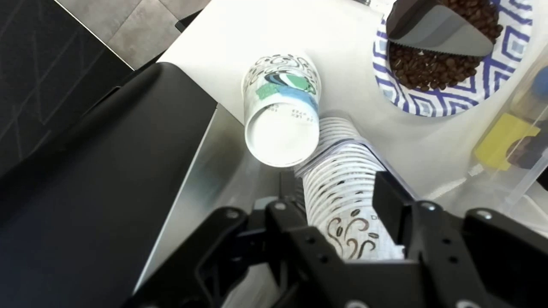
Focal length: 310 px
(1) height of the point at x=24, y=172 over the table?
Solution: 0.222 metres.
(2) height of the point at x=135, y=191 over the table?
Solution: 0.198 metres.
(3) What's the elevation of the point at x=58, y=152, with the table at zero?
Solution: 0.200 metres.
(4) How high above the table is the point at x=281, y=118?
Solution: 0.111 metres.
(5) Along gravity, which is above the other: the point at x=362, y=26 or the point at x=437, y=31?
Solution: The point at x=437, y=31.
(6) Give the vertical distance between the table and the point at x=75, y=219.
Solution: 0.237 metres.
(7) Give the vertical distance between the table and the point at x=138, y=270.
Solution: 0.246 metres.
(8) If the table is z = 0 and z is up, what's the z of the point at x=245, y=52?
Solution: 0.000 metres.
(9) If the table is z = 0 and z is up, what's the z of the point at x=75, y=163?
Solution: 0.203 metres.
